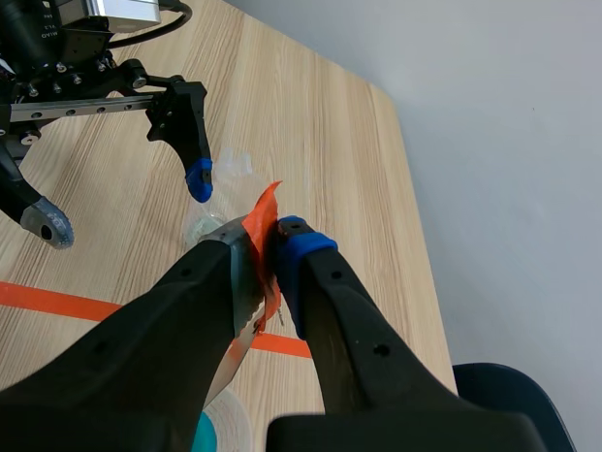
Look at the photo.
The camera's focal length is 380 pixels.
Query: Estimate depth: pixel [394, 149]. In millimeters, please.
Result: 801
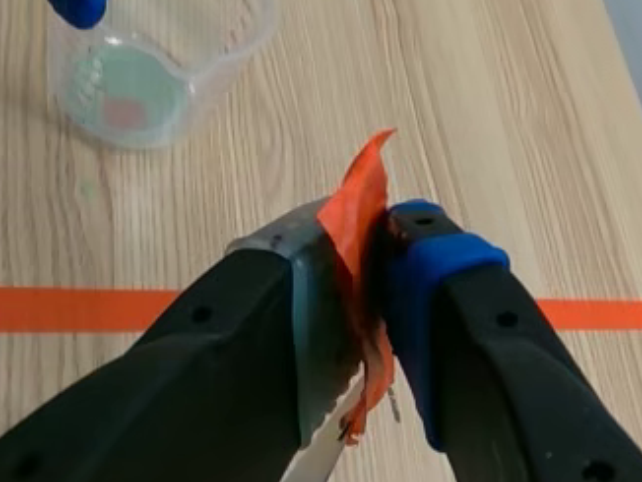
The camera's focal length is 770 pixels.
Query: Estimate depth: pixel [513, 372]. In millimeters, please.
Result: 79
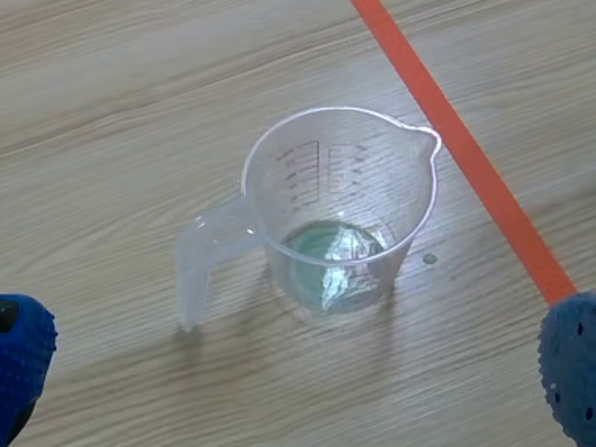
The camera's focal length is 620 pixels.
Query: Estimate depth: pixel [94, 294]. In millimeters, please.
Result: 367
